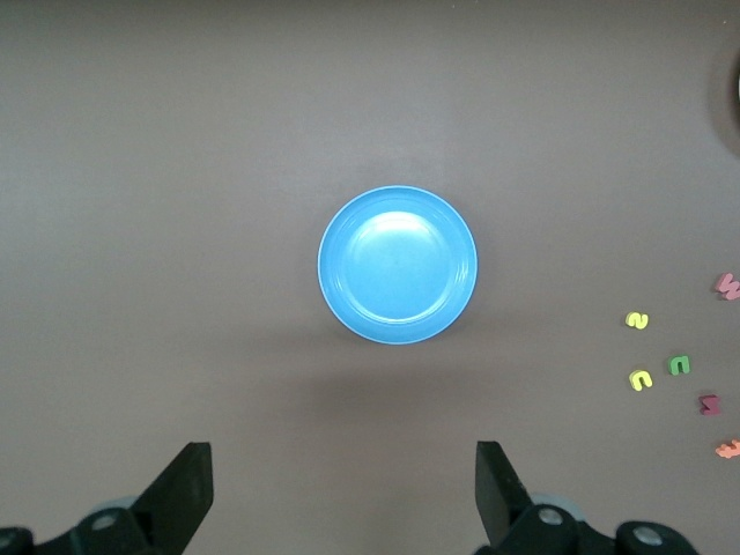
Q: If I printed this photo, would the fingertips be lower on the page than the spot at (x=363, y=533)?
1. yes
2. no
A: 2. no
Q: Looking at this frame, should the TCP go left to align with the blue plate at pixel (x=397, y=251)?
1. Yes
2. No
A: 2. No
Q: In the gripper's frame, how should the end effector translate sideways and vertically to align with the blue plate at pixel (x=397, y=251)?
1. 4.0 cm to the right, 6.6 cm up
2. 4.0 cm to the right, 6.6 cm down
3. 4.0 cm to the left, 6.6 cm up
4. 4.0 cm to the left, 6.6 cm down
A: 1. 4.0 cm to the right, 6.6 cm up
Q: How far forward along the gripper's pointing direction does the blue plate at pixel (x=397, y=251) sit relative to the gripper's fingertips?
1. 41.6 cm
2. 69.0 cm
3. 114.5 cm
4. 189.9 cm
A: 1. 41.6 cm
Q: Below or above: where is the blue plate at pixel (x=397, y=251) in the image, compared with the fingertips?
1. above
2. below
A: 1. above
